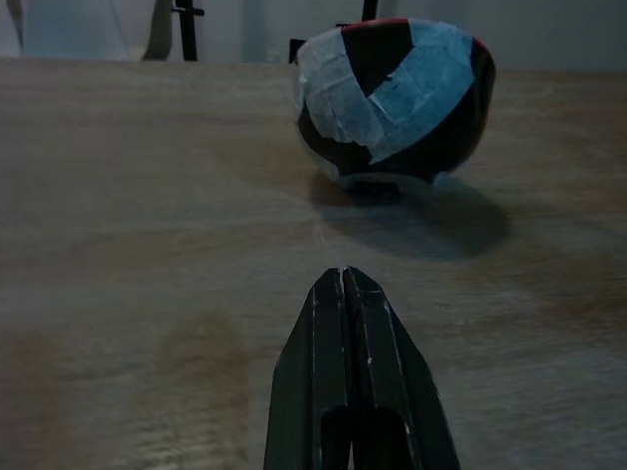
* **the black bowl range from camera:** 17.2 cm.
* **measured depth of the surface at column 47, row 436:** 10.3 cm.
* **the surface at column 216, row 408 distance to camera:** 11.2 cm.
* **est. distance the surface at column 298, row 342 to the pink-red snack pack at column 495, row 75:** Not in frame.
